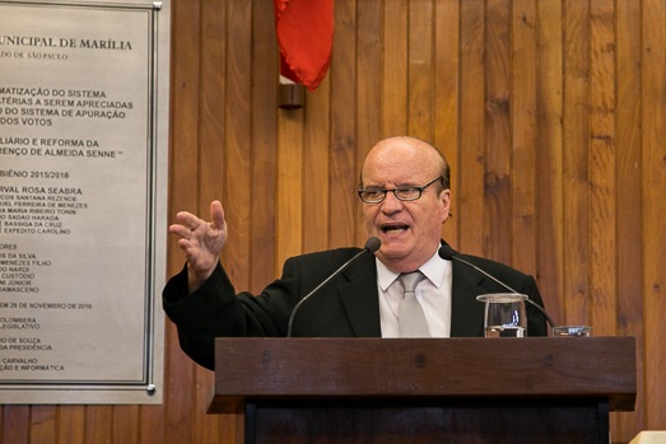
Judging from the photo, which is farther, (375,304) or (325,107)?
(325,107)

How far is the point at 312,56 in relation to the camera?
4.66 metres

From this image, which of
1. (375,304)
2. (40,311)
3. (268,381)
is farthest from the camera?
(40,311)

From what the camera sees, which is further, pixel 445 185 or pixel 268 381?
pixel 445 185

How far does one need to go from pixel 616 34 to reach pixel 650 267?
34.0 inches

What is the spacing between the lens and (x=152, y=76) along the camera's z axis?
15.8 ft

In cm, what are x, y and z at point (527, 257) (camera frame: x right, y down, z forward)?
(70, 13, 476)

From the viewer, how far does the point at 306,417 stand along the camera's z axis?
2.57 meters

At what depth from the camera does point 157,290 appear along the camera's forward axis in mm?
4745

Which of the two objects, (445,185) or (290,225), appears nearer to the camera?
(445,185)

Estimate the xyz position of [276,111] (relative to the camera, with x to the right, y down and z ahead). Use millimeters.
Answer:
(-203, -402, 4831)

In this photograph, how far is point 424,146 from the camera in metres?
3.61

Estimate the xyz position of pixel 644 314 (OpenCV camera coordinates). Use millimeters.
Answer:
(1114, 333, 4693)

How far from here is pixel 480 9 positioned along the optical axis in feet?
16.0

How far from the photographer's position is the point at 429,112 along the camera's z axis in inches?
190

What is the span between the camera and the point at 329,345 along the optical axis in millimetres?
2518

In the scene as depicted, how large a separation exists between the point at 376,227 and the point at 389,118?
1379 millimetres

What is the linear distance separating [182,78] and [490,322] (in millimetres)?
2344

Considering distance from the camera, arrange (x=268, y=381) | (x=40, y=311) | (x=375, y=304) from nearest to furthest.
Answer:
(x=268, y=381) → (x=375, y=304) → (x=40, y=311)

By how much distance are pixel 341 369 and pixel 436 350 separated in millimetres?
182

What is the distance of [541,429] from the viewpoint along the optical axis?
101 inches

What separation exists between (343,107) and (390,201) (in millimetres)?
1404

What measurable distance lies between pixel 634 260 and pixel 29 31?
7.61ft
